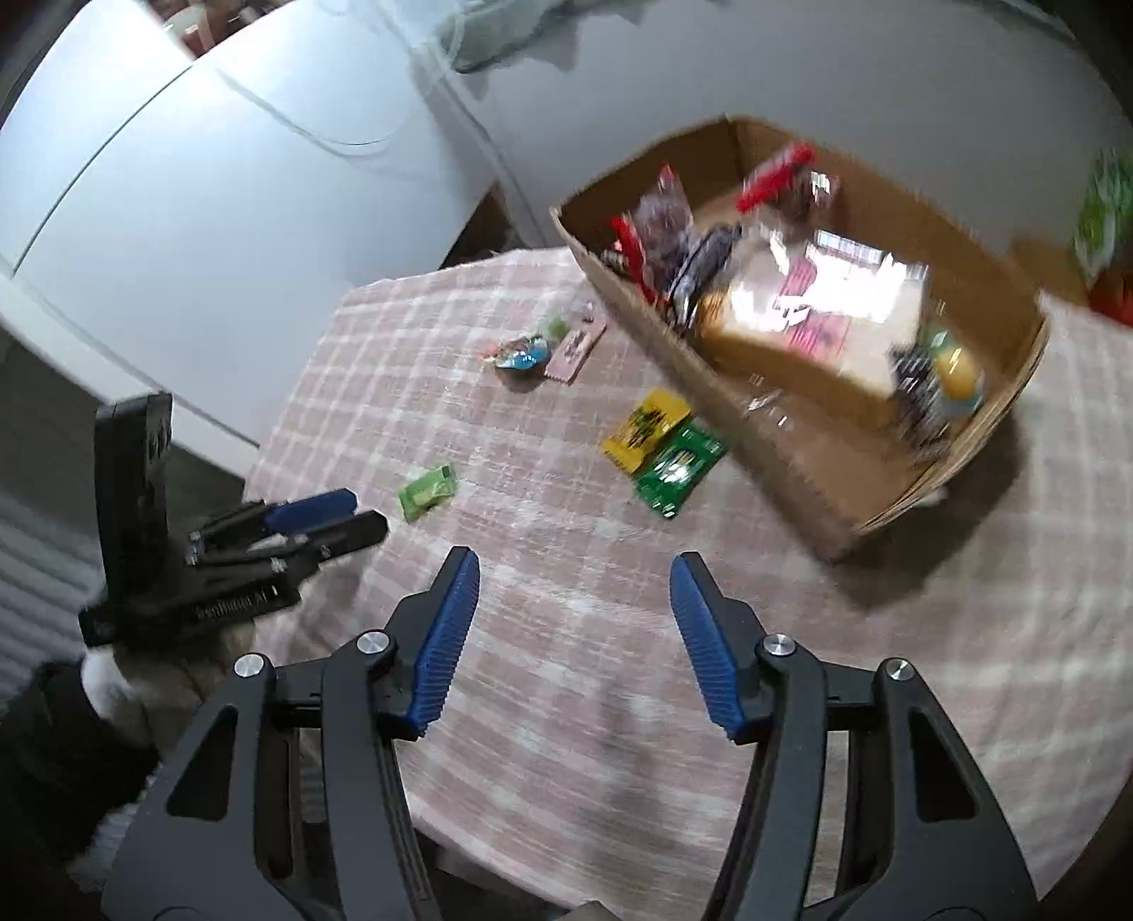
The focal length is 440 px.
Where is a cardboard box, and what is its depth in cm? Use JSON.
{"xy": [840, 477], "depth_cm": 18.0}
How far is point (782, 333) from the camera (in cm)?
18.5
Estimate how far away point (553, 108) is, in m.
0.555
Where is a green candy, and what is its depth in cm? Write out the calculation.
Position in the image: (690, 452)
Edges: (649, 505), (707, 433)
Apparent size = √((707 - 649)² + (505 - 433)²) = 92 px
Real size ≈ 4.8 cm
Distance = focal length × real size / apparent size = 440 × 4.8 / 92 = 23.0 cm
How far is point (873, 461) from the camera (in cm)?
17.4
